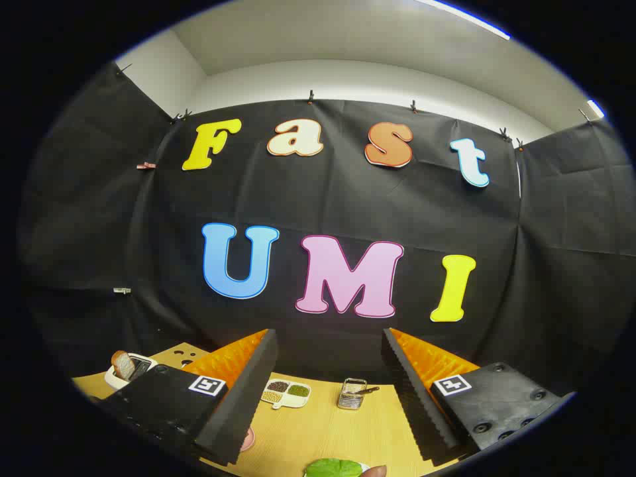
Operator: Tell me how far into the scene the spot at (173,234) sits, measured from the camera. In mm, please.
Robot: 823 mm.
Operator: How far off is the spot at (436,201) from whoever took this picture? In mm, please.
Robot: 706 mm.
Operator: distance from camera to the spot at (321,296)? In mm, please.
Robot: 708 mm.
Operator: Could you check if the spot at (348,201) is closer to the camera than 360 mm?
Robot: No.
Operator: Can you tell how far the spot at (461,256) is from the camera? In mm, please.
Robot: 672 mm.
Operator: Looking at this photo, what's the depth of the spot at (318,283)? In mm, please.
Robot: 712 mm.
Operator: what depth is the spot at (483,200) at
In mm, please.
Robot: 680 mm.
